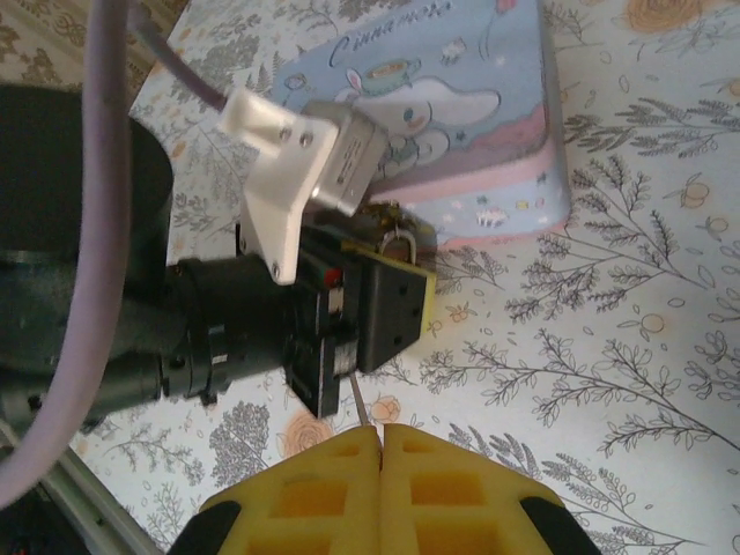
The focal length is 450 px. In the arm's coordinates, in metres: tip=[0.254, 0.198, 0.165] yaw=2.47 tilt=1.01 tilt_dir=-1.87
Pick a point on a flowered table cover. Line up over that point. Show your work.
Flowered table cover: at (576, 359)
Spot straight below the gripper: (543, 476)
Gap right in the image ≈ 0.025 m
Gap up in the image ≈ 0.052 m
Image right, in the arm's axes = (cos(yaw), sin(yaw)) = (cos(2.47), sin(2.47)) = (-0.783, 0.622)
Image up, in the arm's axes = (-sin(yaw), cos(yaw)) = (-0.622, -0.783)
Move = gap right · image right + gap up · image up = 0.025 · (-0.783, 0.622) + 0.052 · (-0.622, -0.783) = (-0.052, -0.025) m
Goal = tip + move = (0.254, 0.198) + (-0.052, -0.025) = (0.202, 0.173) m
Distance to move = √((-0.052)² + (-0.025)²) = 0.058 m
Lined up to begin with (within 0.02 m)? 0.058 ≥ 0.02, so no
